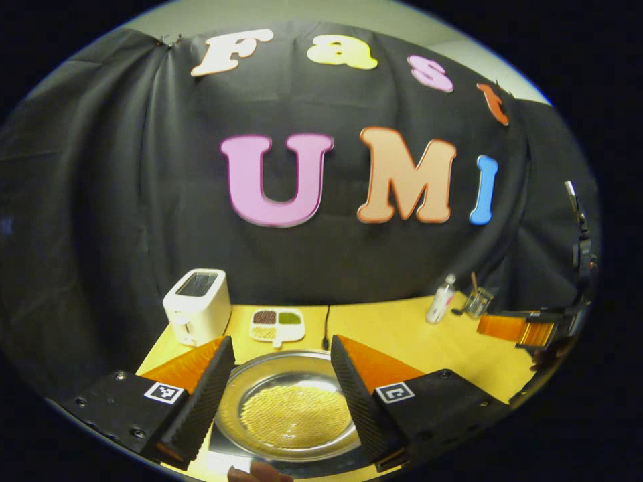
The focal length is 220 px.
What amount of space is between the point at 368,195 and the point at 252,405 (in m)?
0.62

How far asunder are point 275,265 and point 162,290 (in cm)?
42.1

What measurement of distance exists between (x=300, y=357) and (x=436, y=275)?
0.64 m

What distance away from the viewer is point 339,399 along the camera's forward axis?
30.0cm

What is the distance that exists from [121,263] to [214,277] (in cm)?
31.2

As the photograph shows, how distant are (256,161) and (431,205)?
544mm

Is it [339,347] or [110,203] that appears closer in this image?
[339,347]

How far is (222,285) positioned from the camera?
1.724ft

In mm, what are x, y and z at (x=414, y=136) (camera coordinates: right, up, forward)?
(296, 352, 533)

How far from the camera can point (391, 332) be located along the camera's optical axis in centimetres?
59.0

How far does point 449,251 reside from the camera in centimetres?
70.5

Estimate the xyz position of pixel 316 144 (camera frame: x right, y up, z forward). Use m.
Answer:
(-0.004, 0.292, 0.523)

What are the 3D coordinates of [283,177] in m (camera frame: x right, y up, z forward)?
(-0.098, 0.199, 0.554)

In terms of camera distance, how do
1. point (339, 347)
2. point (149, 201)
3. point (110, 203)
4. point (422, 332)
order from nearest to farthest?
point (339, 347)
point (110, 203)
point (149, 201)
point (422, 332)

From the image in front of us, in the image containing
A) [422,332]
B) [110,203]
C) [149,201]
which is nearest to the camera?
[110,203]

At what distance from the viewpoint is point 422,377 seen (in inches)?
2.78

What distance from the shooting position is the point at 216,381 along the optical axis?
0.08 m

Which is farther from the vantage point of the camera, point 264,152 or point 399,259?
point 399,259

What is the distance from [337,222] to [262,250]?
242 mm

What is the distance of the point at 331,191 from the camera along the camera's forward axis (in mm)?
577

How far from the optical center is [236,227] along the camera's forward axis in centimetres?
58.8

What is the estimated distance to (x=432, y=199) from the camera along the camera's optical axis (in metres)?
0.61

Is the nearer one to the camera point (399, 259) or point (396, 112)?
point (396, 112)
